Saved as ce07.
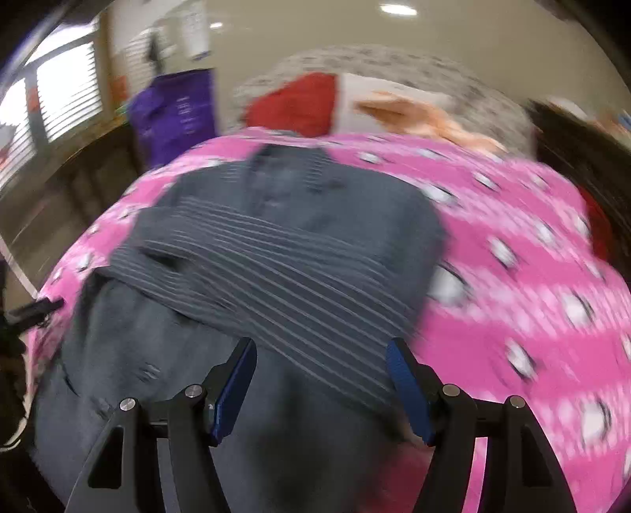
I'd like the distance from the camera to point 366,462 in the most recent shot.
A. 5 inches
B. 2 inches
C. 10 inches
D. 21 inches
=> A.
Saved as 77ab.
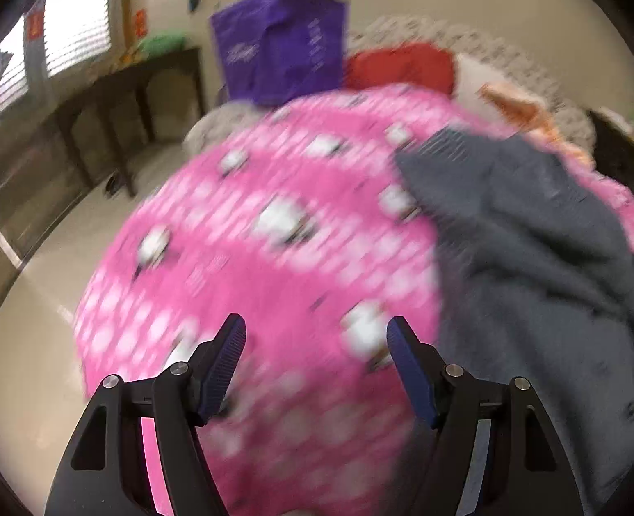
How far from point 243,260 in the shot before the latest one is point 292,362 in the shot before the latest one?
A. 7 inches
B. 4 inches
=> B.
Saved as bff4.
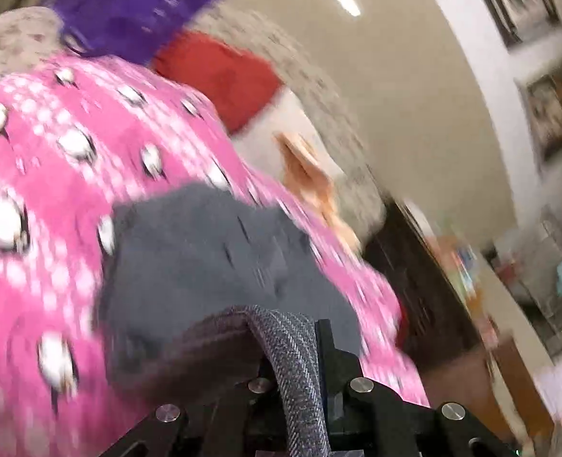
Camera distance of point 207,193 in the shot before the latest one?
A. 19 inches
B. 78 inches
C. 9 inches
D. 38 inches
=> C.
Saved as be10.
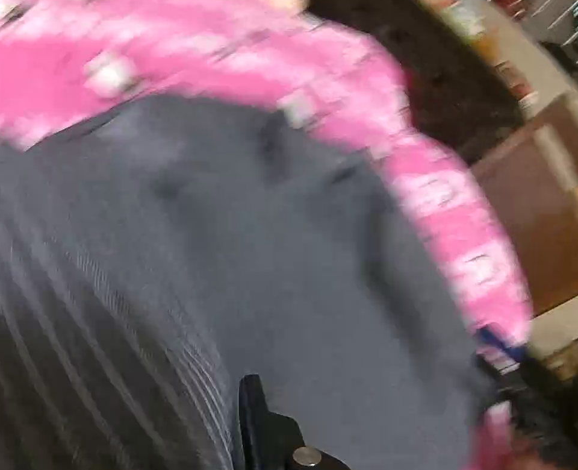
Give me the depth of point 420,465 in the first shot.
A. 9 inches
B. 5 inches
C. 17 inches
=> B.
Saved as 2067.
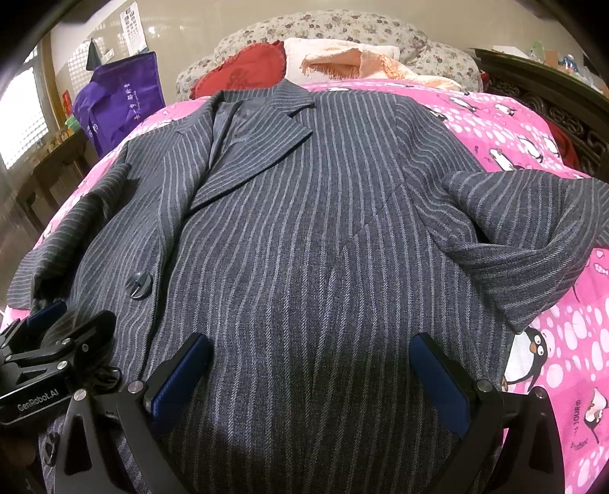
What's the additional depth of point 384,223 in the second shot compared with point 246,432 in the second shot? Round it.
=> 4 inches
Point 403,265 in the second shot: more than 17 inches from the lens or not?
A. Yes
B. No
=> B.
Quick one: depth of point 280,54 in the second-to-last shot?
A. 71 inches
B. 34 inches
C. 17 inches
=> C.
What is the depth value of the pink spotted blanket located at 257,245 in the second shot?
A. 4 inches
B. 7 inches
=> B.
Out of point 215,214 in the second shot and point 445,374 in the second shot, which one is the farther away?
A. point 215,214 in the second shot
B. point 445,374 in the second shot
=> A.
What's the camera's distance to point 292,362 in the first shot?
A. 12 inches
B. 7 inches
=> B.
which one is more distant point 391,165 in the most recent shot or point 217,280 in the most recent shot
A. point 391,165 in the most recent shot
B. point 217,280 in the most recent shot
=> A.
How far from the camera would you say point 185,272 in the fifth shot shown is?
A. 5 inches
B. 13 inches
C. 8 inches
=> A.
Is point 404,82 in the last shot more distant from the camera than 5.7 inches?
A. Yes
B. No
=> A.
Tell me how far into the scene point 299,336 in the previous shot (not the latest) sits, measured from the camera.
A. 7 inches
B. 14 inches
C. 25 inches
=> A.
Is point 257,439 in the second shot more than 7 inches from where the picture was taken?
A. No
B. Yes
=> A.
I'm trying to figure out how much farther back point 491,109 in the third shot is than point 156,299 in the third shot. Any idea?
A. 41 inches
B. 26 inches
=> A.
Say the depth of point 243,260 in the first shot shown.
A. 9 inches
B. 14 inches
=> A.
